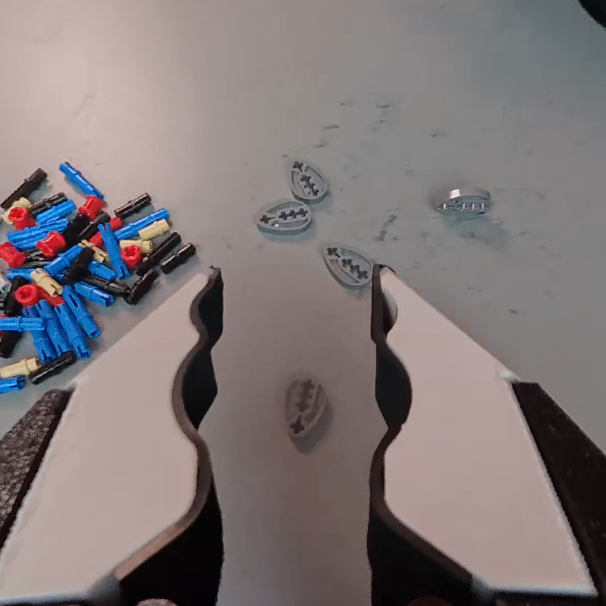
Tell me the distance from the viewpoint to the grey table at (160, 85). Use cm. Roughly 26.2 cm
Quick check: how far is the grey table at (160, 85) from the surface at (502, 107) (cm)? Roughly 17.1 cm
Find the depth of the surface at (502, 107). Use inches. Roughly 10.6 in
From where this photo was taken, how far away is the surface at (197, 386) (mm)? Roughly 100 mm
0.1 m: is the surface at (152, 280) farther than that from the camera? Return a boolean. True
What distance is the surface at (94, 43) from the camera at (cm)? Roughly 27.3 cm
